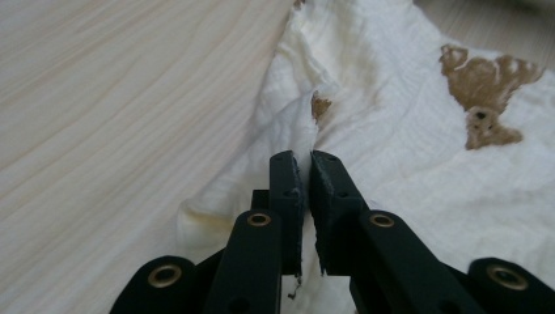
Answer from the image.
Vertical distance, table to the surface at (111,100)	0 mm.
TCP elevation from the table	41 mm.
